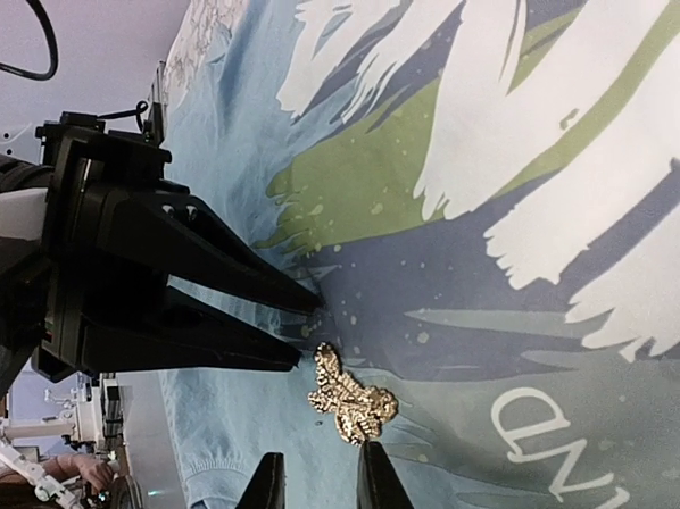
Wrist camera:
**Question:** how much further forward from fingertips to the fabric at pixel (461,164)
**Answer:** Around 0.037 meters.

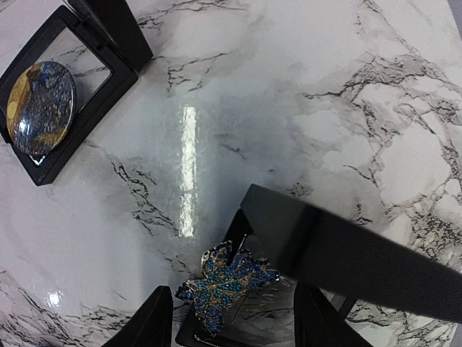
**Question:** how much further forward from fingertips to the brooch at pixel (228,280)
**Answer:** Around 0.007 meters.

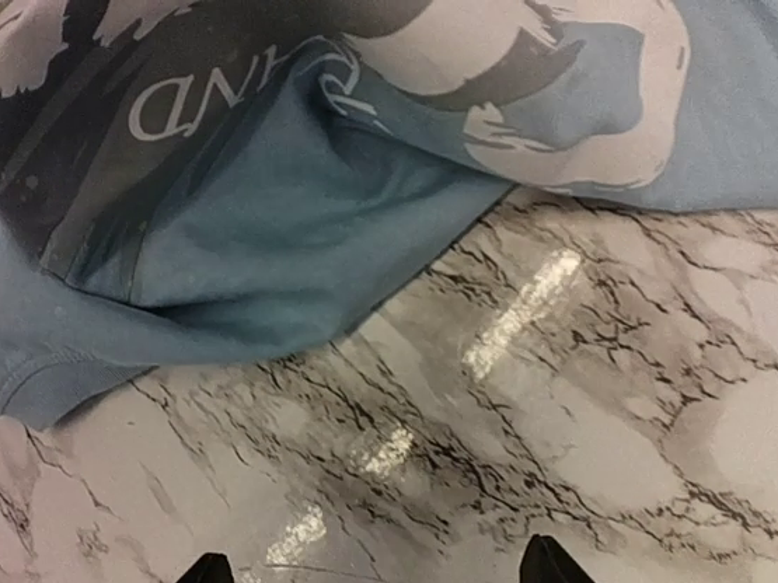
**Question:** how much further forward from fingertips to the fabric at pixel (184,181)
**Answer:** Around 0.056 meters.

